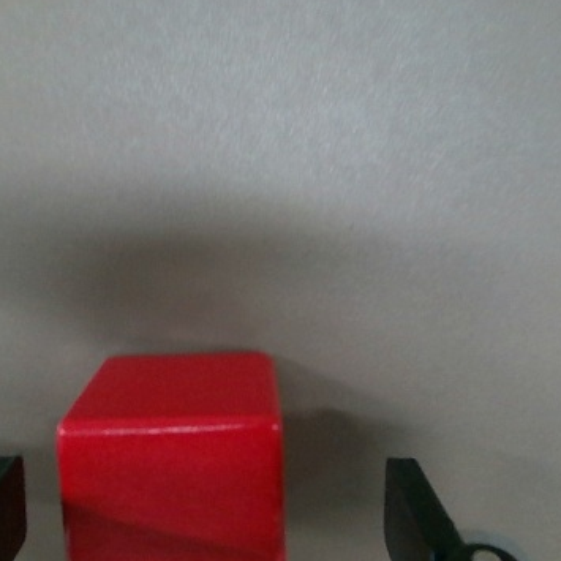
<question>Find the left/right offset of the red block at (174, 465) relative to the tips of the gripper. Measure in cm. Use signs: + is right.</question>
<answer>-0.5</answer>
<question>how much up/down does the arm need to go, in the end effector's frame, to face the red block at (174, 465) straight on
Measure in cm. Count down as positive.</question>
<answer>-1.6</answer>
